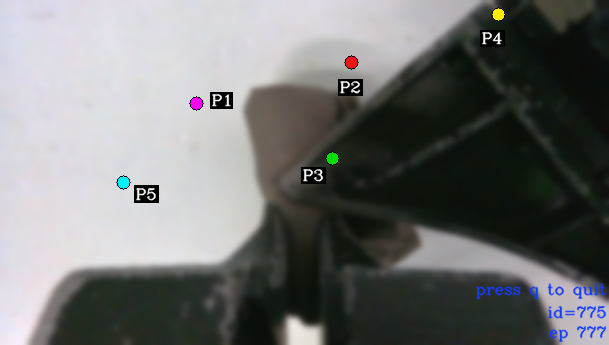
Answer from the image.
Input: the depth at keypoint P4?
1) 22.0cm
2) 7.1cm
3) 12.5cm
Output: 2)
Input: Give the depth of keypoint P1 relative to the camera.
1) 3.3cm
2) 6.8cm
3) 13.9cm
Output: 3)
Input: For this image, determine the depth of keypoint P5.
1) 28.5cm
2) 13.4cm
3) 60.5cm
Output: 2)
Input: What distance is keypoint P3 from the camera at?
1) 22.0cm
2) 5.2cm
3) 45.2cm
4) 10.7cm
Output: 4)
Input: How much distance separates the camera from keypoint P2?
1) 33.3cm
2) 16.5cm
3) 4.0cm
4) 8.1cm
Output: 2)
